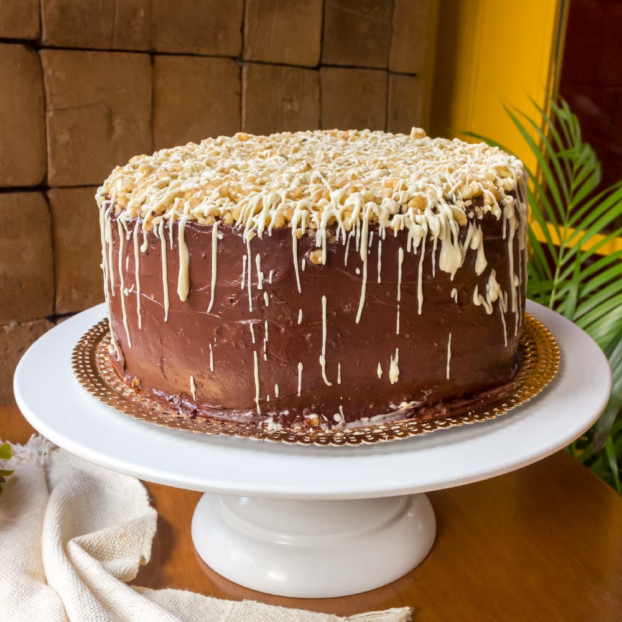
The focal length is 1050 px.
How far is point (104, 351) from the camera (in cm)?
65.7
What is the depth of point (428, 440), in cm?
55.2
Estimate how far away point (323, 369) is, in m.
0.555
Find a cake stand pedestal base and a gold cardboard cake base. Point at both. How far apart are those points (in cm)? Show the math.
Cake stand pedestal base: pixel (313, 541), depth ≈ 59.5 cm
Gold cardboard cake base: pixel (374, 433), depth ≈ 54.9 cm
Gap across the image ≈ 7.4 cm
Depth gap = 59.5 − 54.9 = 4.6 cm
Total distance = √(gap across the image² + depth gap²) = √(7.4² + 4.6²) = 8.7 cm
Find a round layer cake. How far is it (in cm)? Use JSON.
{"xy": [317, 275], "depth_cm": 54.2}
